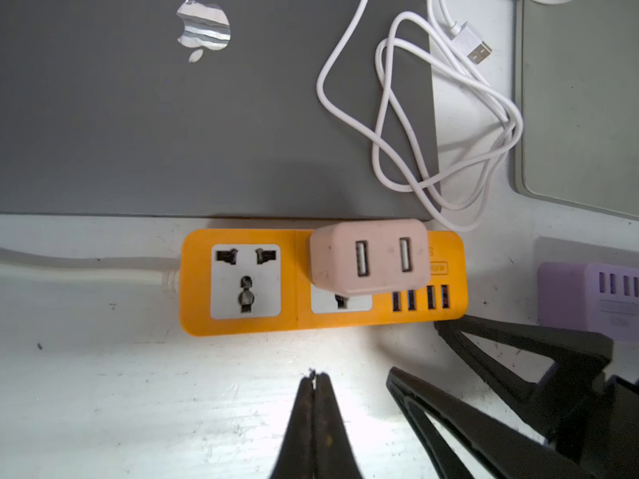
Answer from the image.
To be level with the purple power strip near (588, 293), the gripper must still advance 7.8 cm.
Centering the tool tip on the purple power strip near (588, 293) calls for a sideways translation of 18.2 cm right.
